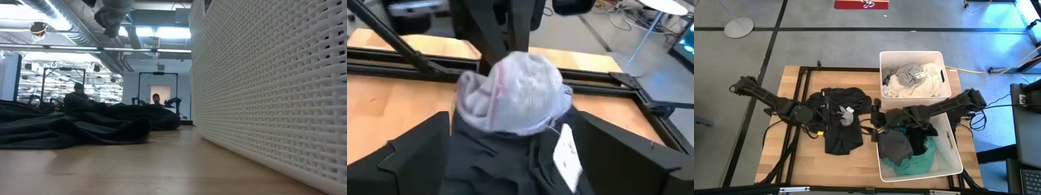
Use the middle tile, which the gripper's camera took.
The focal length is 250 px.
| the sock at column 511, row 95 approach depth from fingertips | 1.3 inches |
